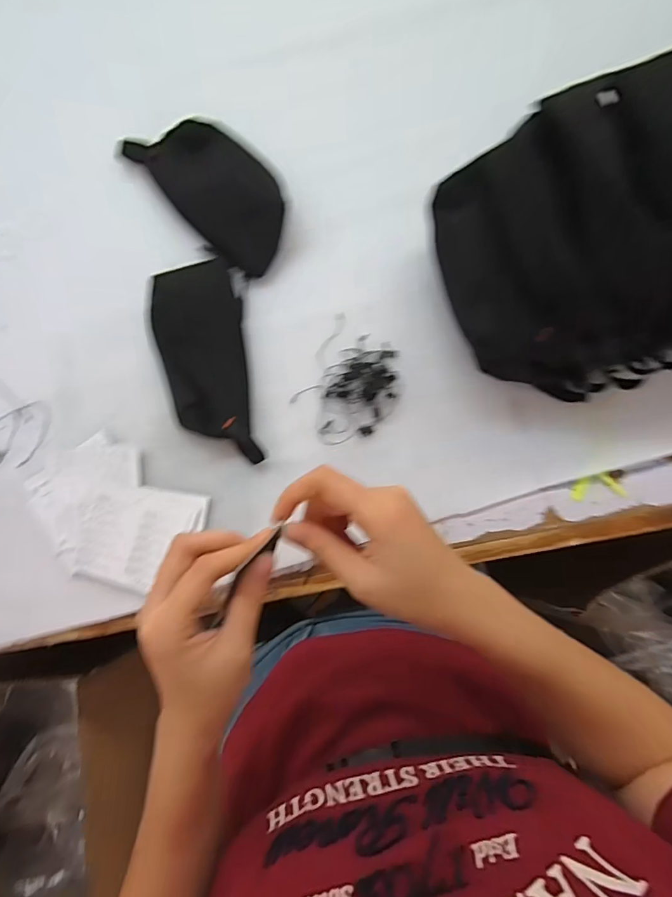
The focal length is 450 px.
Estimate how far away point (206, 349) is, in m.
0.448
